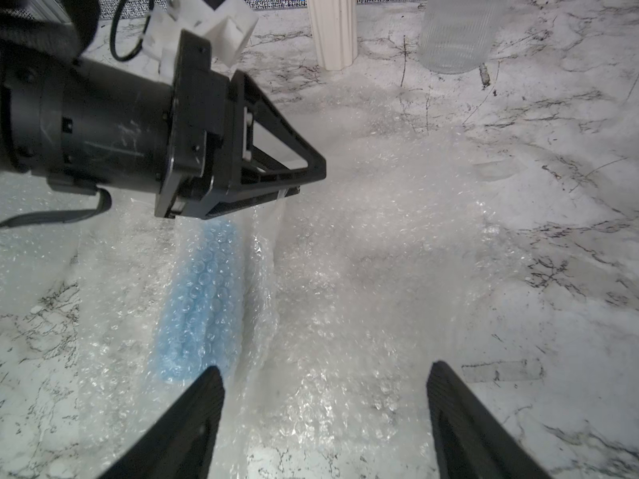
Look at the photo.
Q: From this vantage point, how far off is the spot at pixel <35, 416>? Answer in a sentence.
A: I'd say 26.0 cm.
Q: Is the spot at pixel <596, 33> farther from the camera than the spot at pixel <88, 119>, or is it the other way around? Answer in a sentence.
A: The spot at pixel <596, 33> lies farther out.
Q: What's the depth of the spot at pixel <48, 104> in this frame? Answer in a sentence.
A: The depth is 11.5 cm.
Q: Can you tell if the spot at pixel <368, 435> is more than 10 cm away from the camera?
A: Yes.
Q: Give me the range from the camera to the spot at pixel <295, 344>. Tell me briefly.
A: Looks like 24.8 cm.
Q: The spot at pixel <596, 33> from the spot at pixel <35, 416>, distance? Tell me briefly.
A: Approximately 74.6 cm.
Q: How far is the spot at pixel <368, 435> located from the spot at pixel <46, 358>? Answer in a sentence.
A: The distance is about 33.4 cm.
